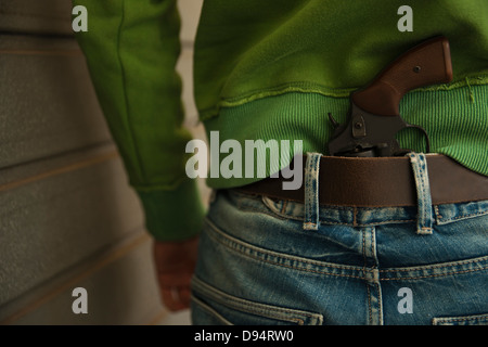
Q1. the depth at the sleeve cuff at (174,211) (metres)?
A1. About 0.854 m

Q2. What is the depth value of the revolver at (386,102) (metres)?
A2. About 0.626 m

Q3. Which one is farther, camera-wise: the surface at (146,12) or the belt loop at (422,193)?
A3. The surface at (146,12)

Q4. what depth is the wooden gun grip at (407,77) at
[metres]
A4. About 0.620 m

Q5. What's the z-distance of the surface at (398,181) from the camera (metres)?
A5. About 0.608 m

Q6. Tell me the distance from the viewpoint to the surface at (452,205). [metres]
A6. About 0.606 m

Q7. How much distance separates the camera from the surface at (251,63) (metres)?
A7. About 0.661 m

